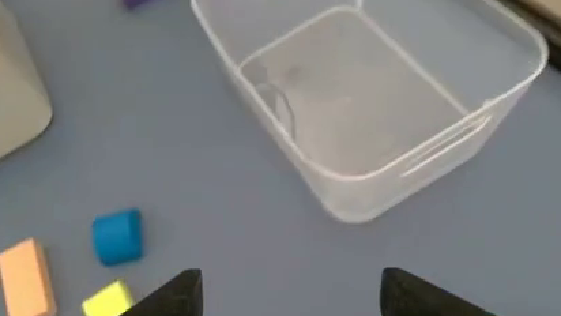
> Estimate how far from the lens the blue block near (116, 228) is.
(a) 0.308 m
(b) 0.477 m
a
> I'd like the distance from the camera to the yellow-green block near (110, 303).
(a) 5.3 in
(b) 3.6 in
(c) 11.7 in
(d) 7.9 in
c
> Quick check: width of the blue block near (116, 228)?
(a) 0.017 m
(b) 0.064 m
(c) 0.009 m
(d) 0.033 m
d
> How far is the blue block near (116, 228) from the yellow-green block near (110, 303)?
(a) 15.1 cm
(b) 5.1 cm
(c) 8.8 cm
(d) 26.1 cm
b
